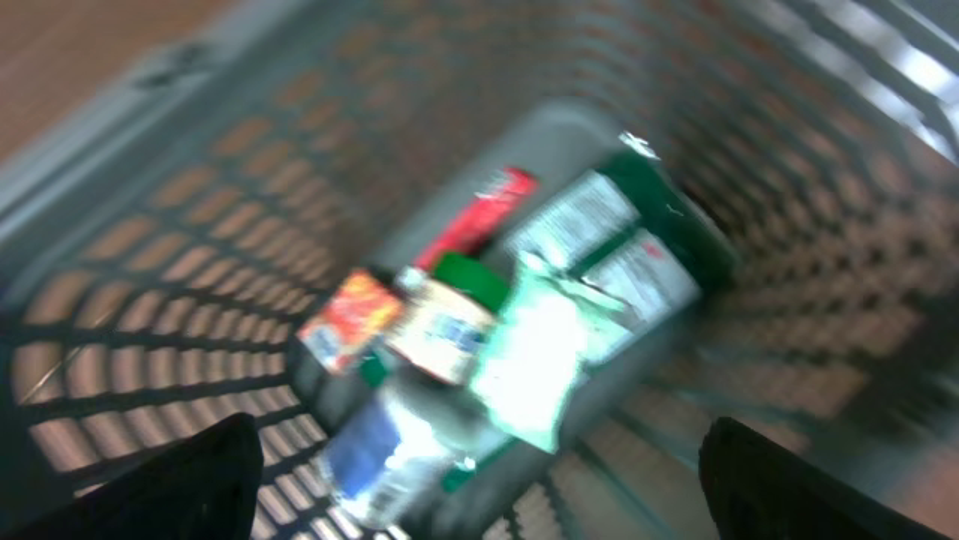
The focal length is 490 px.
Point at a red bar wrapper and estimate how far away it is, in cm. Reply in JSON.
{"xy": [498, 200], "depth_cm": 43.0}
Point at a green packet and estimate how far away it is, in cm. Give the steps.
Pixel: (558, 315)
Endpoints: (499, 426), (574, 280)
Size in pixels = √((574 − 499)² + (426 − 280)²) = 164 px
True size ≈ 13.0 cm
Depth = focal length × true size ÷ size in pixels = 490 × 13.0 ÷ 164 = 38.8 cm
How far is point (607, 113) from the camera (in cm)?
42.1
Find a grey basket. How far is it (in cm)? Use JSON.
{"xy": [264, 165], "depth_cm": 25.6}
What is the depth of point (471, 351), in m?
0.35
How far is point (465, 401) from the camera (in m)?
0.39
